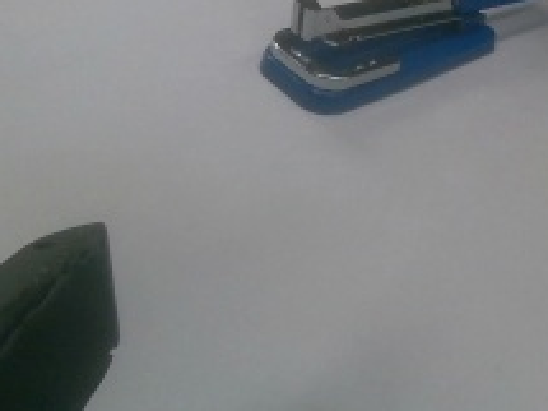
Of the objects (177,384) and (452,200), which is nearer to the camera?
(177,384)

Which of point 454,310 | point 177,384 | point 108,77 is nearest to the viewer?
point 177,384

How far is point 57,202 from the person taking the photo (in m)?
0.207

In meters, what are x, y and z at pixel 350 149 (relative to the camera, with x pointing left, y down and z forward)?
(-0.033, -0.024, 0.239)

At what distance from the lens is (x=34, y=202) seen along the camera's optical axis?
20.7cm

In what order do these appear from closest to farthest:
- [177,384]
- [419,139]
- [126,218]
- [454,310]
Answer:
[177,384] → [454,310] → [126,218] → [419,139]

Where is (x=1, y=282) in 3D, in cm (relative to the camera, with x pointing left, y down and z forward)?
(3.6, 1.0, 7.5)

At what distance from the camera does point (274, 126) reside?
24.8cm

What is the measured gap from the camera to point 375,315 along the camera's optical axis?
0.177 meters

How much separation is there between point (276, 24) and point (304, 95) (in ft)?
0.270

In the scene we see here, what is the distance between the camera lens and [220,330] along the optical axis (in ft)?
0.561

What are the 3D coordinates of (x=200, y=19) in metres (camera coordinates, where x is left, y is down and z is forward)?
(0.041, -0.105, 0.317)

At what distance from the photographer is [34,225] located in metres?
0.198

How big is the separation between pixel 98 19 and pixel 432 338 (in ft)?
0.808

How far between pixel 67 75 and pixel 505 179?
206 mm

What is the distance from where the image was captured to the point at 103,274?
0.087 meters

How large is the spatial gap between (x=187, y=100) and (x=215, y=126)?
0.023 meters

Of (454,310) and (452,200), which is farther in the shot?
(452,200)

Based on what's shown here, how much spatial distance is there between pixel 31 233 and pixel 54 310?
5.20 inches

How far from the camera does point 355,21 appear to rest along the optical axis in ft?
0.850

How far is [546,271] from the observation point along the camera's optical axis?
0.194 meters

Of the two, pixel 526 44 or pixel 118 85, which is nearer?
pixel 118 85

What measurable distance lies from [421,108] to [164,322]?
162mm
